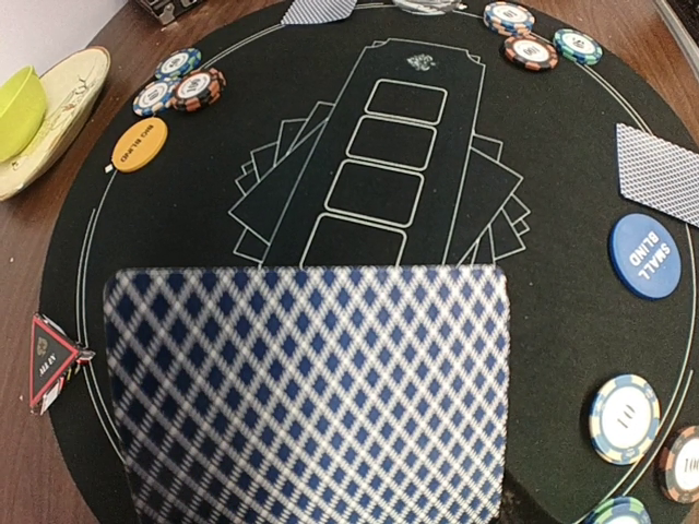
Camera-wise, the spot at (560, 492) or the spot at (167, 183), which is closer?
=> The spot at (560, 492).
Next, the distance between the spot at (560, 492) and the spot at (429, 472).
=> 12.5 cm.
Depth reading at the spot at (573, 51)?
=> 20.8 cm.
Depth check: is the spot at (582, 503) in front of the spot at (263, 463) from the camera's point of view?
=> Nope.
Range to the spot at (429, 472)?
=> 5.3 cm.
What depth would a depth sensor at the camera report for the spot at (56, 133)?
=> 25.0 cm.
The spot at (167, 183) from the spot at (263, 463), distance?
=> 21.4 cm.
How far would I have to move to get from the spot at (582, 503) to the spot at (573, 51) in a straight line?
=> 28.8 cm.
